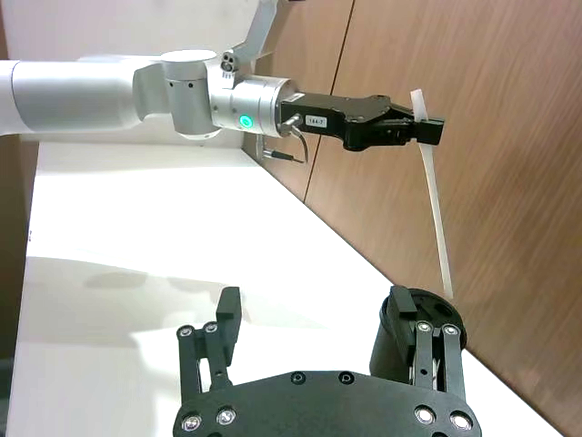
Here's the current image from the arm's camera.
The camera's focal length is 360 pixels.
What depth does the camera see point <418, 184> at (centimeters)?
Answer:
54.5
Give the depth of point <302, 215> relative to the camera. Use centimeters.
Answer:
76.2
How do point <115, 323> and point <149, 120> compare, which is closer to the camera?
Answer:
point <115, 323>
